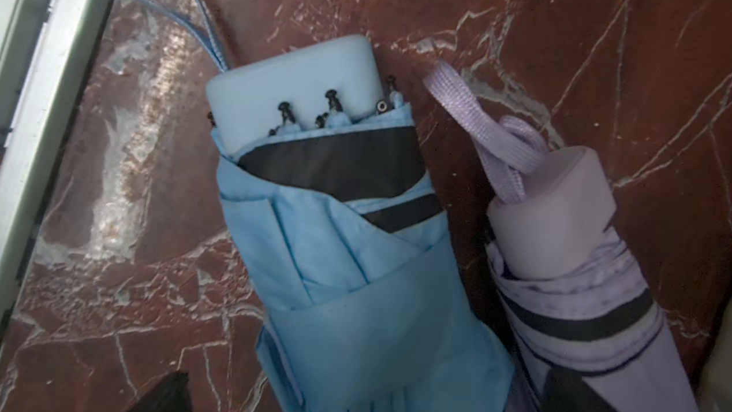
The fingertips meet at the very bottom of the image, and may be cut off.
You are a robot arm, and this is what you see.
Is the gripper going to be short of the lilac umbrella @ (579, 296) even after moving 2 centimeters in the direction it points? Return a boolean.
True
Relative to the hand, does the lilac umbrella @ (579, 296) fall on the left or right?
Right.
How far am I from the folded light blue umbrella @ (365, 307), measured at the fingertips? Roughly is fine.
2 centimeters.
